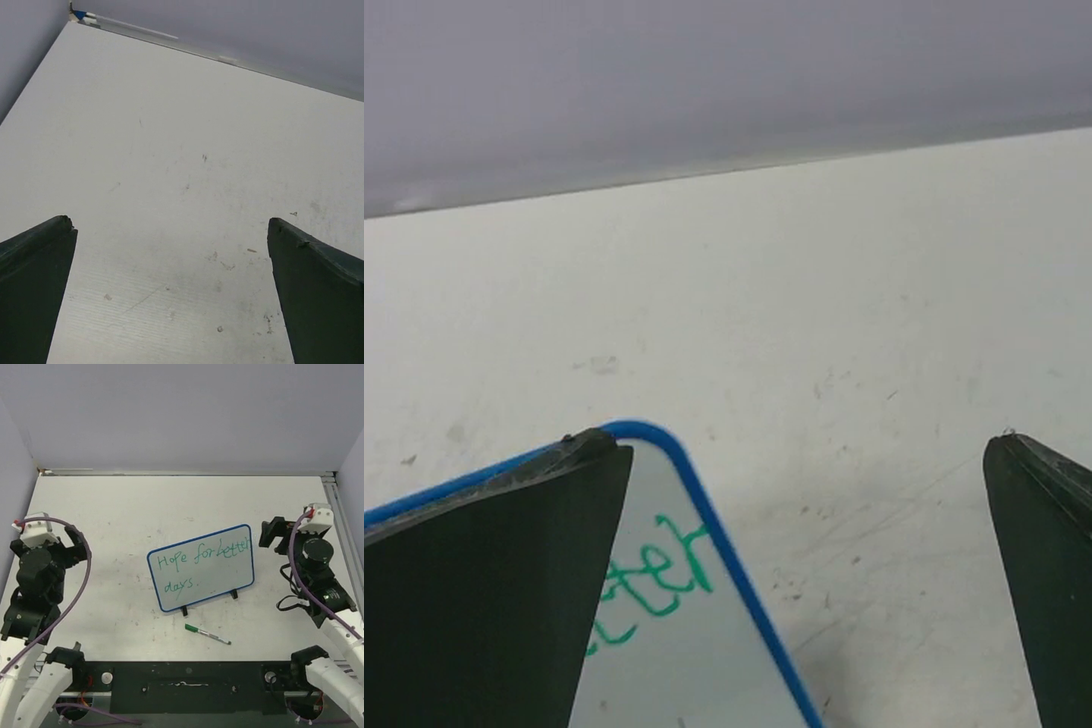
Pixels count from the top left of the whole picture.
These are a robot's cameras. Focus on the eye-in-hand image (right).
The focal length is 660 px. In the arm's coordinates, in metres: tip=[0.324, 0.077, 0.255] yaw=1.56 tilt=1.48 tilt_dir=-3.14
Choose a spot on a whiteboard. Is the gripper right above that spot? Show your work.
Whiteboard: at (748, 606)
Where the gripper would land: (900, 659)
Offset right in the image ~ -0.049 m
Offset up in the image ~ -0.002 m
Image right, in the arm's axes = (cos(yaw), sin(yaw)) = (cos(1.56), sin(1.56)) = (0.011, 1.000)
Image up, in the arm's axes = (-sin(yaw), cos(yaw)) = (-1.000, 0.011)
Move = offset right * image right + offset up * image up = -0.049 * (0.011, 1.000) + (-0.002) * (-1.000, 0.011) = (0.001, -0.049) m
Target = tip + move = (0.324, 0.077) + (0.001, -0.049) = (0.325, 0.028) m
Length of the move = sqrt(0.001**2 + (-0.049)**2) = 0.049 m
Lined up (within 0.02 m)? 0.049 >= 0.02, so no
